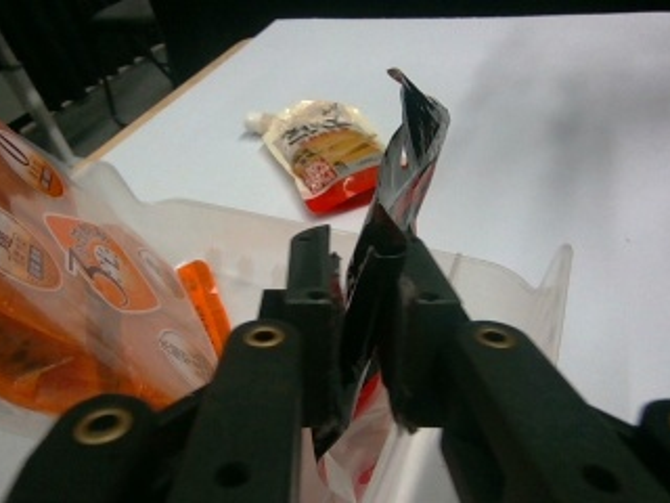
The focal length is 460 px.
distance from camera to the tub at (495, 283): 8.3 in.
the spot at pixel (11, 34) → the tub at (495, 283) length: 93.3 in.
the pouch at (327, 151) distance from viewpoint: 14.1 in.
